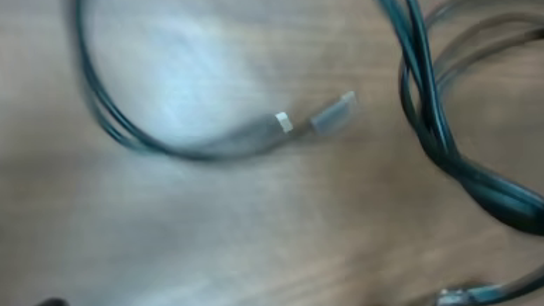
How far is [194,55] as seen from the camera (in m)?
0.281

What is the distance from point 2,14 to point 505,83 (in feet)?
1.144

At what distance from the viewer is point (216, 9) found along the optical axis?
284 millimetres

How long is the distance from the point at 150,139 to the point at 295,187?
0.327 ft

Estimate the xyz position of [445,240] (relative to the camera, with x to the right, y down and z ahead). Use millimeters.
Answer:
(132, 67, 349)

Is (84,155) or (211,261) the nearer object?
(84,155)

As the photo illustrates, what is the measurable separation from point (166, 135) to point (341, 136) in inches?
4.67

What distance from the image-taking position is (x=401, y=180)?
334 mm

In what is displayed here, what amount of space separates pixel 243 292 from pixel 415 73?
195 millimetres

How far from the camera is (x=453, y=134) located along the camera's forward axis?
34.6 centimetres

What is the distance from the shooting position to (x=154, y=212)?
0.913 feet

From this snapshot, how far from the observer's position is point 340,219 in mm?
319

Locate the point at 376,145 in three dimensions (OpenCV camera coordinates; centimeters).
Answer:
(7.4, -0.5, 32.5)

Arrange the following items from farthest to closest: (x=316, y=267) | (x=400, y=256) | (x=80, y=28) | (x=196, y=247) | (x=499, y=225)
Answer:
(x=499, y=225) → (x=400, y=256) → (x=316, y=267) → (x=196, y=247) → (x=80, y=28)

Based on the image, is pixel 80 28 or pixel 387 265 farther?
pixel 387 265

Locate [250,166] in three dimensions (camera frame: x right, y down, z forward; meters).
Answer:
(-0.014, 0.009, 0.296)

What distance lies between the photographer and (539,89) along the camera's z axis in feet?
1.216

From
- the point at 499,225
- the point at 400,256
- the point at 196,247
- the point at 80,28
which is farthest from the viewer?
the point at 499,225

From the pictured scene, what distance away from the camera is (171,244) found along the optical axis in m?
0.282

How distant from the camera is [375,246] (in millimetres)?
329

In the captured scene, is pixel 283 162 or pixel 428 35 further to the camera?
pixel 428 35

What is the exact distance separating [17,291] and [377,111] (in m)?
0.256

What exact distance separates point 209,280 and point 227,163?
7.6 cm
